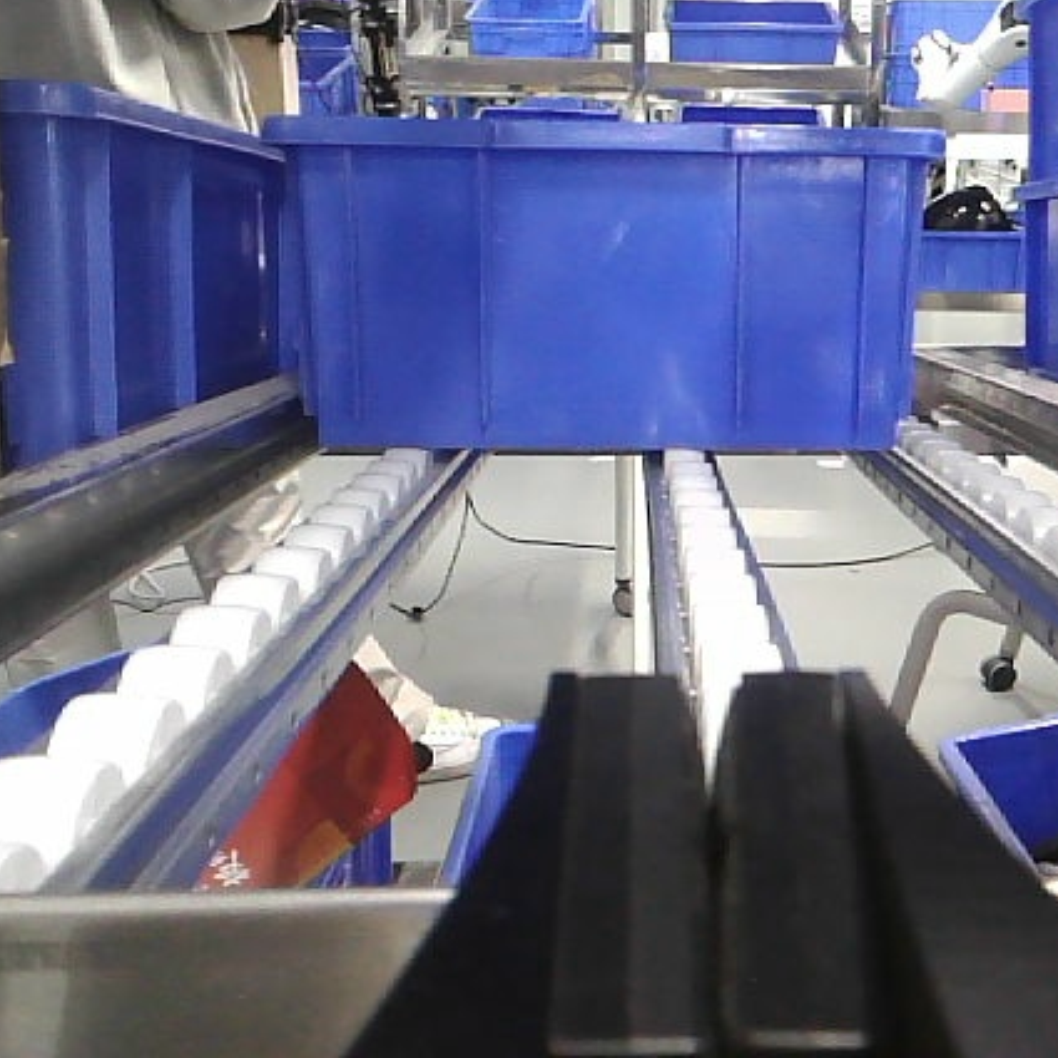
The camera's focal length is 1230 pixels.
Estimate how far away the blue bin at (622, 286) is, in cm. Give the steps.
Real size ≈ 32.6 cm
Edges: (308, 279), (916, 293)
Apparent size = √((916 - 308)² + (293 - 279)²) = 608 px
Depth = focal length × real size / apparent size = 1230 × 32.6 / 608 = 66.0 cm
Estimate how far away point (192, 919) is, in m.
0.172
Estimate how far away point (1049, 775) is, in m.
1.132
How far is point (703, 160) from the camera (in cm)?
63.4
